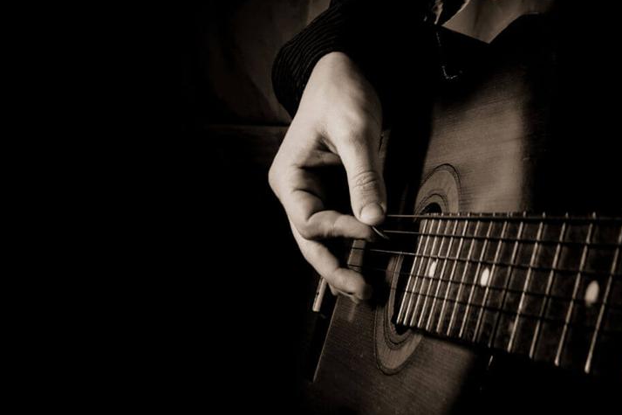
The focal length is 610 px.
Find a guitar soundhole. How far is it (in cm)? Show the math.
Position in the image: (408, 264)
Edge pixels: (396, 332), (427, 201)
Size in pixels = sqrt((427 - 396)**2 + (332 - 201)**2) = 135 px
Physical size ~ 7.0 cm
Distance from the camera = focal length * physical size / size in pixels = 610 * 7.0 / 135 = 31.6 cm
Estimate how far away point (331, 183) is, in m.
0.394
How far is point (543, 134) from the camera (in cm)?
27.6
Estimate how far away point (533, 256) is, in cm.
23.1
